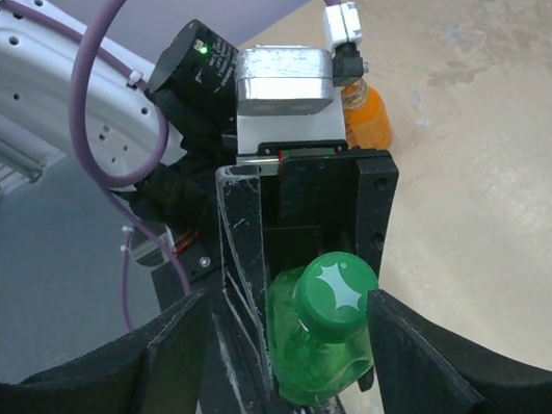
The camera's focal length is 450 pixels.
Query: Does reaching the orange bottle at (368, 124) with the camera take a longer move than reaching the green cap at (337, 281)?
A. yes
B. no
Result: A. yes
Query: If a scanner read this picture from top to bottom, which of the green cap at (337, 281) or the orange bottle at (368, 124) would get scanned first?
A. the orange bottle
B. the green cap
Result: A. the orange bottle
Query: In a y-up frame laid over the photo, is the y component of the offset vector from the orange bottle at (368, 124) toward the green cap at (337, 281) negative or positive?
A. negative
B. positive
Result: A. negative
